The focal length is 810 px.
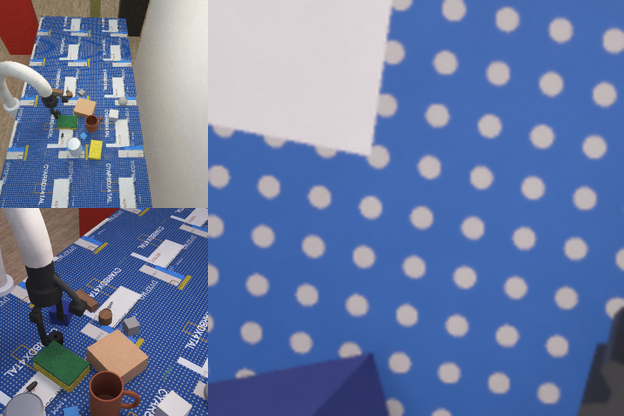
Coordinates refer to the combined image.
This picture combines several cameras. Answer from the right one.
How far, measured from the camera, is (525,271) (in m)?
0.144

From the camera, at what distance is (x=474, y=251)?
0.480ft

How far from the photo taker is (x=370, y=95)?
0.146 meters

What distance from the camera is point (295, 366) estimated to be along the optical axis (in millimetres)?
162

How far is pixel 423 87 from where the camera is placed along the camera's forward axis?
14.3 cm
